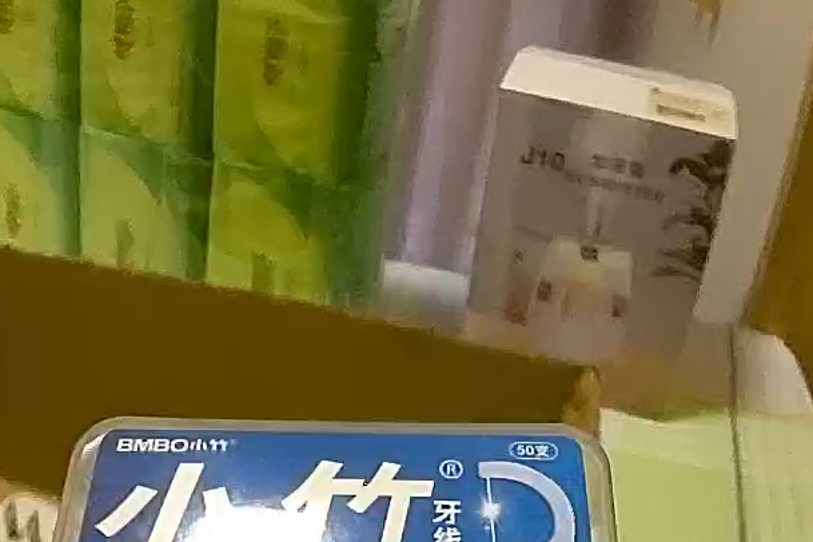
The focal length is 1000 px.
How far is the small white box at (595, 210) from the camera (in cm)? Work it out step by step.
Real size: about 13.1 cm
Endpoints: (484, 189), (713, 234)
Size in the image = sqrt((713 - 484)^2 + (234 - 189)^2) = 233 px
Distance from the camera = focal length * real size / size in the image = 1000 * 13.1 / 233 = 56.2 cm
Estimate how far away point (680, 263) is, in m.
0.532
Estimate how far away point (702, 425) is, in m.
0.577
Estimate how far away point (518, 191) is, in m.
0.544
